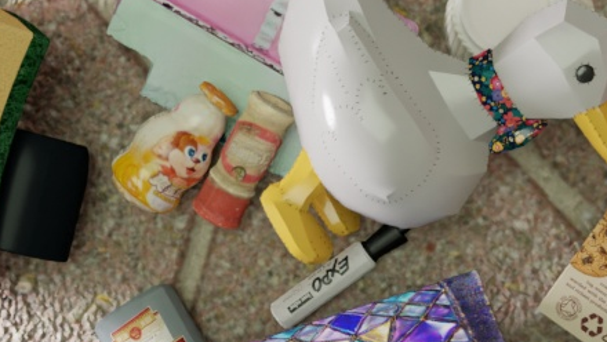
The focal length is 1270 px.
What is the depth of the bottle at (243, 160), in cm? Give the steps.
Opposite edges: (277, 96), (210, 223)
Actual size ≈ 11.1 cm
Apparent size = √((277 − 210)² + (223 − 96)²) = 144 px
Distance from the camera = focal length × actual size ÷ apparent size = 1270 × 11.1 ÷ 144 = 97.9 cm
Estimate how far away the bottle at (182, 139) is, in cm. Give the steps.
Opposite edges: (221, 91), (129, 202)
Actual size ≈ 11.3 cm
Apparent size = √((221 − 129)² + (202 − 91)²) = 144 px
Distance from the camera = focal length × actual size ÷ apparent size = 1270 × 11.3 ÷ 144 = 99.7 cm
